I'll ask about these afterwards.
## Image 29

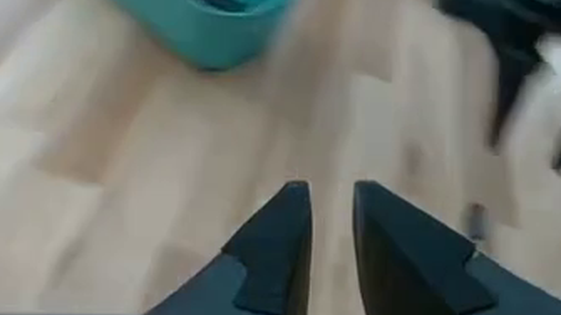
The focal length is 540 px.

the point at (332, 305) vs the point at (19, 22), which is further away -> The point at (19, 22).
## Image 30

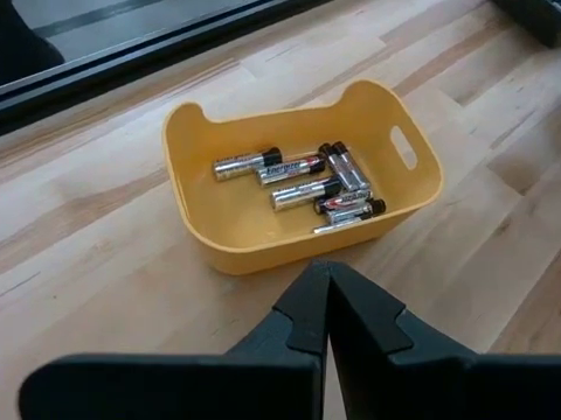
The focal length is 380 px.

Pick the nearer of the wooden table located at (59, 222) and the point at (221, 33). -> The wooden table located at (59, 222).
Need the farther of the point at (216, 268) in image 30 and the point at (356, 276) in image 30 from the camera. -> The point at (216, 268) in image 30.
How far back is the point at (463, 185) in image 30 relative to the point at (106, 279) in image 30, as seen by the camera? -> 0.071 meters.
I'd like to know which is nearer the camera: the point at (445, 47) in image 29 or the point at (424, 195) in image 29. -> The point at (424, 195) in image 29.
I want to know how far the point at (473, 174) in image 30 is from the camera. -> 0.301 meters.
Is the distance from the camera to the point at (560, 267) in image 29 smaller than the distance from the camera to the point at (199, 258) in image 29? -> No.
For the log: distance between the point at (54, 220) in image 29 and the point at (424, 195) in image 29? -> 0.224 meters.
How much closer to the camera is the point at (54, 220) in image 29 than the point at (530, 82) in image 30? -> 0.096 meters.
